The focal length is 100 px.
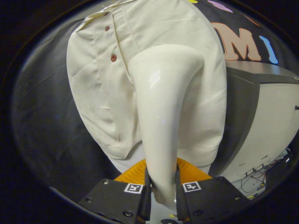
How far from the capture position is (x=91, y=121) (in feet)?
0.831

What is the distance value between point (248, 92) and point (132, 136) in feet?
0.779

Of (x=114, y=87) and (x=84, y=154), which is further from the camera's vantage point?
(x=84, y=154)

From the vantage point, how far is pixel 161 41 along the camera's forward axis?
0.121 meters

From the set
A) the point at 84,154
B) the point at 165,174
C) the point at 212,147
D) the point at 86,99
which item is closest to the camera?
the point at 165,174

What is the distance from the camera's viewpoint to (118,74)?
0.164m

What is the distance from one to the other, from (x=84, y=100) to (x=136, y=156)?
21.6 centimetres

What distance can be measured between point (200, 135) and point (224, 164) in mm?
198

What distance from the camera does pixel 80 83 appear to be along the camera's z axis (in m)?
0.207

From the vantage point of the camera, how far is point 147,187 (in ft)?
0.227

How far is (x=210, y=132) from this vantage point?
0.149m

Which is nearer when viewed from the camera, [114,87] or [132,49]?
[132,49]

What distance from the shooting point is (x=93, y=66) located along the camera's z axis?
17.5cm

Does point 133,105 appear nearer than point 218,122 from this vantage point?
No

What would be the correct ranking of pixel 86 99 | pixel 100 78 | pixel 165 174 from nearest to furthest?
pixel 165 174, pixel 100 78, pixel 86 99

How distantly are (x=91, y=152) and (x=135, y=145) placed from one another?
14.45 inches

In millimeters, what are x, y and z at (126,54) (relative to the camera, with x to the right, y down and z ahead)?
(-43, -111, 145)

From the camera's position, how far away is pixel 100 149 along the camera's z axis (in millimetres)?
452

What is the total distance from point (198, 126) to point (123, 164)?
0.278 m

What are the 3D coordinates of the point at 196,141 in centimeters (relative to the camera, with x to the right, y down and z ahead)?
(8.3, 6.2, 16.3)

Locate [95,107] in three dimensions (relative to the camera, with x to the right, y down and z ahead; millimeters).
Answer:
(-133, -15, 224)

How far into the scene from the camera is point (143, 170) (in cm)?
10.1

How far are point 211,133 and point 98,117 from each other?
9.89 inches
